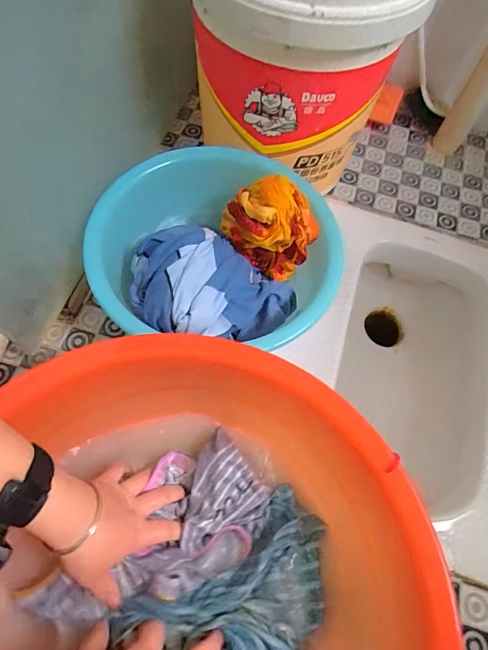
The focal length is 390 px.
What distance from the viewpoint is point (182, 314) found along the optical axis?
43.3cm

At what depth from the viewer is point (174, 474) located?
44.5 centimetres

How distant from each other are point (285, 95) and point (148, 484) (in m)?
0.47

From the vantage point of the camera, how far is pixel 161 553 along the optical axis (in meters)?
0.40

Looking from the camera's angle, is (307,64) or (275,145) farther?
(275,145)

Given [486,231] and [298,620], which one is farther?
[486,231]

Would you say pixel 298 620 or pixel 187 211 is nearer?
pixel 298 620

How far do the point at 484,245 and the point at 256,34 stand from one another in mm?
505

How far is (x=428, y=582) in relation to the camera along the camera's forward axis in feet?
1.09

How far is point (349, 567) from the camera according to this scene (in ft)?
1.35

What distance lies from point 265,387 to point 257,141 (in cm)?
35.2

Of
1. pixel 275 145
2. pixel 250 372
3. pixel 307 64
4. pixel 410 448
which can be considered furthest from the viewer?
pixel 410 448

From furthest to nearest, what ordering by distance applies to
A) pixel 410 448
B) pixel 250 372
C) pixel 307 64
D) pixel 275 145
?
pixel 410 448
pixel 275 145
pixel 307 64
pixel 250 372

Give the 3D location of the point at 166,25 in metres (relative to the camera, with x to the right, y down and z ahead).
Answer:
(-0.119, -0.460, 0.603)

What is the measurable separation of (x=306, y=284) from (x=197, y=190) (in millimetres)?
217

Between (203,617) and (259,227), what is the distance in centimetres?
42.2

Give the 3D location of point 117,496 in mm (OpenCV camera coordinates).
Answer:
(-126, 172, 393)

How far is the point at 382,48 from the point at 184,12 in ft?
1.05

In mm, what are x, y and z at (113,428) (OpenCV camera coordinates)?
(-150, 119, 453)

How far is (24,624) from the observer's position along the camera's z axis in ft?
1.27

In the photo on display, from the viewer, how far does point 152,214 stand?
0.58m

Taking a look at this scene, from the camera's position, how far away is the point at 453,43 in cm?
68.1

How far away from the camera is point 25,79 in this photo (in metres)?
0.30
